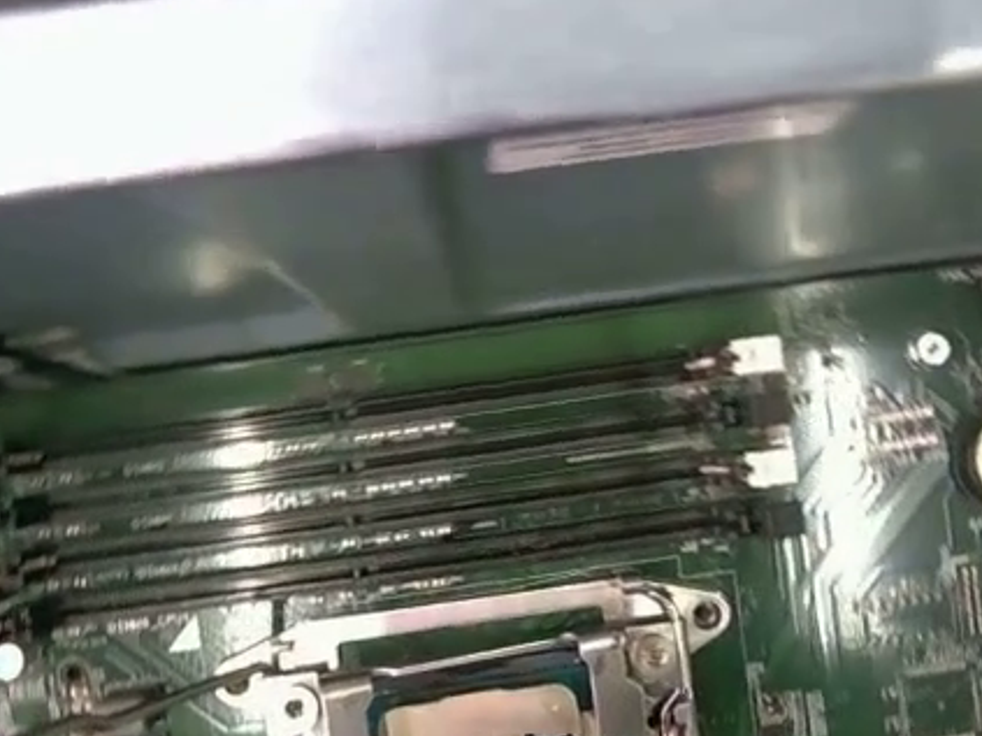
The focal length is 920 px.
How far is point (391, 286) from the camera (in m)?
0.133
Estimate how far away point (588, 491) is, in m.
0.183
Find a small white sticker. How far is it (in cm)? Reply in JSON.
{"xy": [785, 121], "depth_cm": 7.5}
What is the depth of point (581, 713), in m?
0.179
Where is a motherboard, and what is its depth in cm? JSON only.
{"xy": [939, 690], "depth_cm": 18.8}
